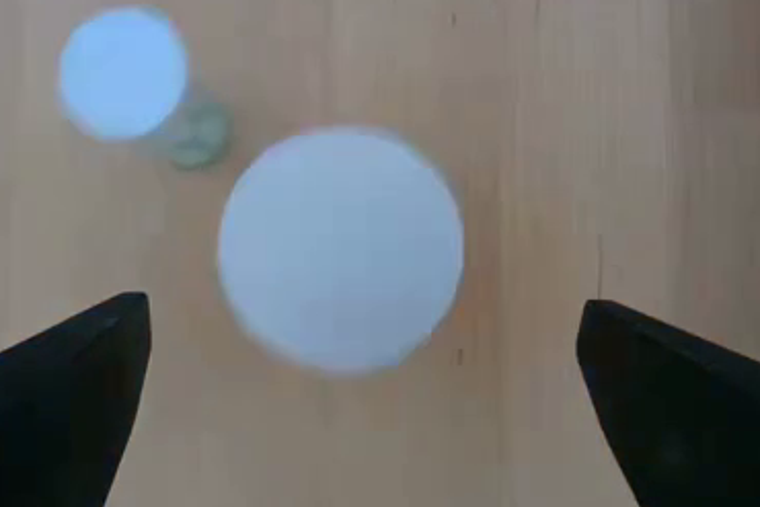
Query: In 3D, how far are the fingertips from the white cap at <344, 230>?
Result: Roughly 0.021 metres
